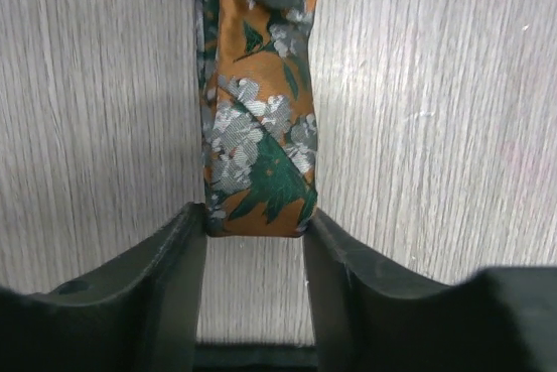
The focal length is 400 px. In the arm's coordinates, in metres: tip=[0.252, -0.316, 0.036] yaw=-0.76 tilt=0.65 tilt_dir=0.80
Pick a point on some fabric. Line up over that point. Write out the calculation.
Fabric: pixel (256, 97)
Where the gripper would land: (253, 214)
Offset right in the image ≈ 0.001 m
Offset up in the image ≈ 0.044 m
Image right, in the arm's axes = (cos(yaw), sin(yaw)) = (cos(-0.76), sin(-0.76)) = (0.725, -0.689)
Image up, in the arm's axes = (-sin(yaw), cos(yaw)) = (0.689, 0.725)
Move = offset right × image right + offset up × image up = 0.001 × (0.725, -0.689) + 0.044 × (0.689, 0.725) = (0.031, 0.031) m
Goal = tip + move = (0.252, -0.316) + (0.031, 0.031) = (0.283, -0.285) m
Length of the move = √(0.031² + 0.031²) = 0.044 m
Lined up to begin with (within 0.02 m)? 0.044 ≥ 0.02, so no
